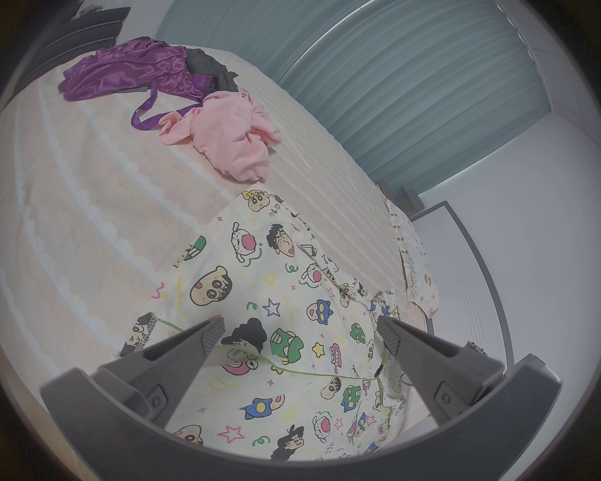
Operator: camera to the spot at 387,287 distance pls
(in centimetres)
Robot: Approx. 48.7 centimetres
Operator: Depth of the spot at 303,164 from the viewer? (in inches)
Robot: Approx. 17.8 inches
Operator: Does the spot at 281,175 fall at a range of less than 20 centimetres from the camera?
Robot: No
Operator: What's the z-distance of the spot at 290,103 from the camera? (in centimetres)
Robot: Approx. 72.5 centimetres
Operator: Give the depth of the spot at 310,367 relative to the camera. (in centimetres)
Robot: Approx. 19.4 centimetres
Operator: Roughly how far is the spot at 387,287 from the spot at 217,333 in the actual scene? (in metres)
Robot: Approx. 0.538 metres
